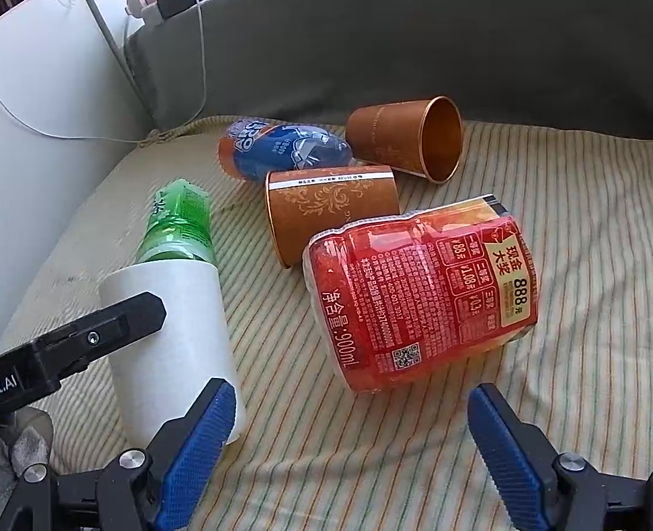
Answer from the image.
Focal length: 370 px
What's the depth of the spot at pixel (501, 62) in this frame?
[A] 500 mm [B] 194 mm [C] 312 mm
Answer: C
I need to know if the spot at pixel (385, 260) is closer than 89 mm to the camera.
[A] No [B] Yes
Answer: A
What depth does the camera see the red bottle at (423, 295) at?
[A] 226 mm [B] 141 mm
Answer: B
camera to the spot at pixel (467, 365) distance pls
[A] 1290 mm [B] 352 mm [C] 184 mm [D] 674 mm
Answer: C
what's the gap in depth from the spot at pixel (478, 321) to the spot at pixel (601, 273)
[A] 48 mm [B] 26 mm [C] 14 mm
Answer: A
Camera distance of the spot at pixel (583, 183)?
[A] 241 mm [B] 148 mm
Answer: A
